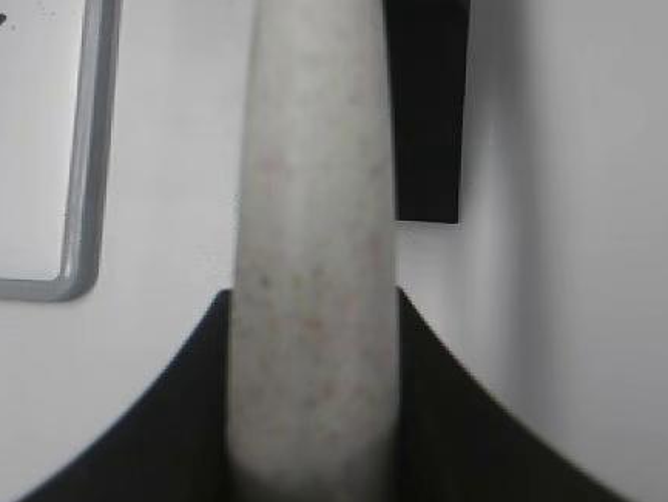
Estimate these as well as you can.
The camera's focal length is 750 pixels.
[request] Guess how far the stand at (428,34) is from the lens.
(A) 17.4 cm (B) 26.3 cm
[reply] B
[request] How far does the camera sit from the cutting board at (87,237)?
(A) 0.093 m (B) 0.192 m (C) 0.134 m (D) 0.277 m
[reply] D
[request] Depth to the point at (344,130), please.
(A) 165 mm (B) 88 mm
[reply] B
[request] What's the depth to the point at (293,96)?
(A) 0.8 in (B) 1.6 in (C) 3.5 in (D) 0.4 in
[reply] C
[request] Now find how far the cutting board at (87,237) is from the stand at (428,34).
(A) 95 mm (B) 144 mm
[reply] B
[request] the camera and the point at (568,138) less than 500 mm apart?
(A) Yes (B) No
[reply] A
